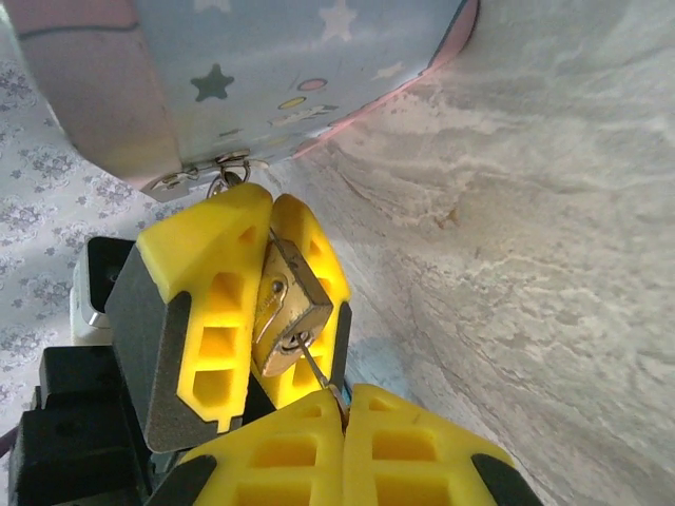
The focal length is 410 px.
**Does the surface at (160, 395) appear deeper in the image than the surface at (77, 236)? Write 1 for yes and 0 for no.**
0

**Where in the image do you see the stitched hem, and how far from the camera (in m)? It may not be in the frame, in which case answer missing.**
missing

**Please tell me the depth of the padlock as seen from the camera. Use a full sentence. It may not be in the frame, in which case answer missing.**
The padlock is at a depth of 0.106 meters.

